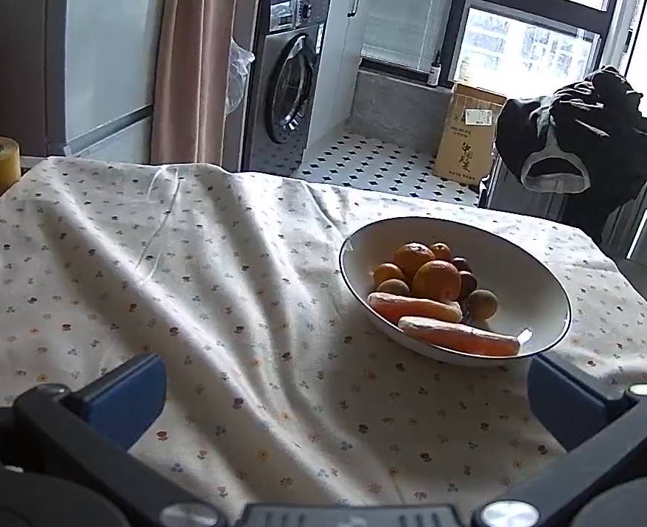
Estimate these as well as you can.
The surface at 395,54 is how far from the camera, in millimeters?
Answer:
Roughly 2881 millimeters.
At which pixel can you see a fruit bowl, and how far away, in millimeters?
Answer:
547,284, 477 millimeters
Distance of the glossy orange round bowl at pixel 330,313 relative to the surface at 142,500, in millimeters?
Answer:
Not in view.
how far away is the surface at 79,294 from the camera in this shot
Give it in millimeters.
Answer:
Roughly 416 millimeters.
